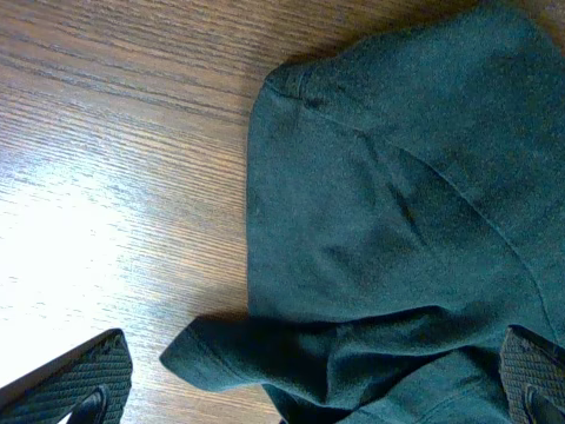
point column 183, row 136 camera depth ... 176 mm
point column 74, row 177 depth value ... 192 mm
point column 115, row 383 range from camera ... 93 mm
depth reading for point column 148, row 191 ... 190 mm
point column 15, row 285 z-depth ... 227 mm
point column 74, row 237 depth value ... 208 mm
